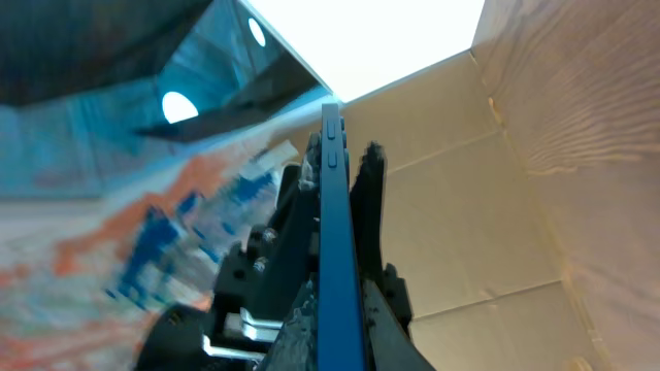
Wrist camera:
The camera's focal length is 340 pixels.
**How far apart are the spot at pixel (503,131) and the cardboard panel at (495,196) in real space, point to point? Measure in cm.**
16.1 cm

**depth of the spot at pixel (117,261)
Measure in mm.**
1196 mm

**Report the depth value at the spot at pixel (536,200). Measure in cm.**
78.6 cm

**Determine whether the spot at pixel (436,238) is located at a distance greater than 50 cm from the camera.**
Yep

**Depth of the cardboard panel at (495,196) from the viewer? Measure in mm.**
826 mm

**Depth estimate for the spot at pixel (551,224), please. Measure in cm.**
75.2 cm

